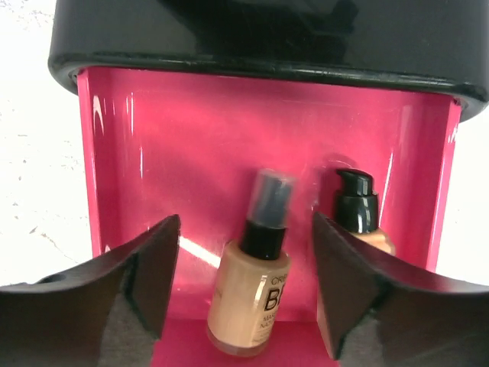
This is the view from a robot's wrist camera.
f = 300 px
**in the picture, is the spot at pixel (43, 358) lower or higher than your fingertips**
Lower.

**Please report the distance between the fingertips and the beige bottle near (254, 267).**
~0.9 in.

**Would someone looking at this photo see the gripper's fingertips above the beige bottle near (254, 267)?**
Yes.

